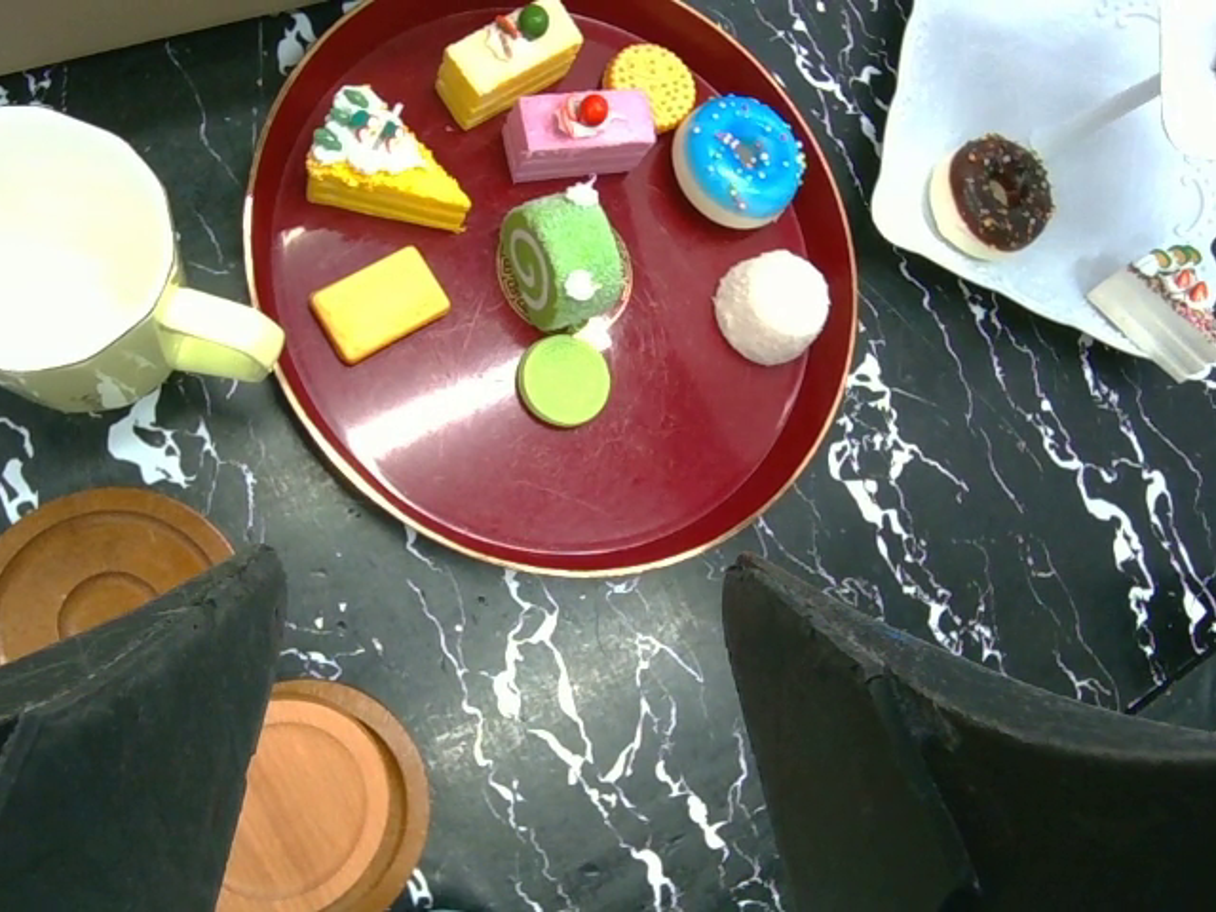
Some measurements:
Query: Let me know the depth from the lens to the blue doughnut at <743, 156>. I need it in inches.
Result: 16.2 inches from the camera.
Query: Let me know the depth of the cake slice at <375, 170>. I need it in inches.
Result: 13.8 inches from the camera.
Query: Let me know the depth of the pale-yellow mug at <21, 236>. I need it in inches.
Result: 9.6 inches from the camera.
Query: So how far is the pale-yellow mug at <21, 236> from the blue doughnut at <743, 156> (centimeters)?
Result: I'd say 32.3 centimeters.
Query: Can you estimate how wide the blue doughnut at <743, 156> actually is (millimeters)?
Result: My estimate is 66 millimeters.
